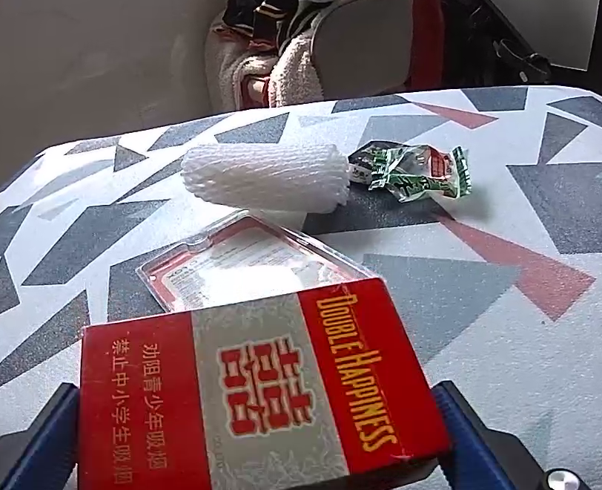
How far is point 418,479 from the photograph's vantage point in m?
0.10

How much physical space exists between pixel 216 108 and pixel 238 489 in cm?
133.4

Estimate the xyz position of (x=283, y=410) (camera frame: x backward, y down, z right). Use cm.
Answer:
(-10.1, 3.8, -0.4)

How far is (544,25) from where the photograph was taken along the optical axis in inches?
45.78

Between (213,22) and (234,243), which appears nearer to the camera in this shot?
(234,243)

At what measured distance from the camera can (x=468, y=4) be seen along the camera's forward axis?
109.1 centimetres

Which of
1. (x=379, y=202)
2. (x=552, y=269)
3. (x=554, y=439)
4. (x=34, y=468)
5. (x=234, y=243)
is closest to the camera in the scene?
(x=34, y=468)

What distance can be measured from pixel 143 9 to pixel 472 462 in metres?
1.41

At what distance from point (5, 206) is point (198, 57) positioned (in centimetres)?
92.3

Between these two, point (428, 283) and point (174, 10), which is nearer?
point (428, 283)

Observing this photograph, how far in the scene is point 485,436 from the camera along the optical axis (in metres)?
0.09

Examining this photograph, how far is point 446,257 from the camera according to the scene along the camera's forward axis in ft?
0.98

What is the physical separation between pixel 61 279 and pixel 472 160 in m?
0.40

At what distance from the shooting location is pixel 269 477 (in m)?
0.09

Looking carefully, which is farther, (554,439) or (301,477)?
(554,439)

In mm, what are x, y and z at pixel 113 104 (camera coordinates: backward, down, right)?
(-1266, -437, -562)

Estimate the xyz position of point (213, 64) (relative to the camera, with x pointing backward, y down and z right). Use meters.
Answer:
(-1.233, -0.523, -0.243)

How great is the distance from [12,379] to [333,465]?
11.15 inches

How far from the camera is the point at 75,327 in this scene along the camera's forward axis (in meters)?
0.31

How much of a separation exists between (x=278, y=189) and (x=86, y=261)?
19.6 centimetres

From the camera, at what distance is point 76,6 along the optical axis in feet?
3.54

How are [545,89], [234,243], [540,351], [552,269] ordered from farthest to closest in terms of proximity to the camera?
[545,89] → [234,243] → [552,269] → [540,351]

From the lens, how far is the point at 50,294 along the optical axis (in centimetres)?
35.4
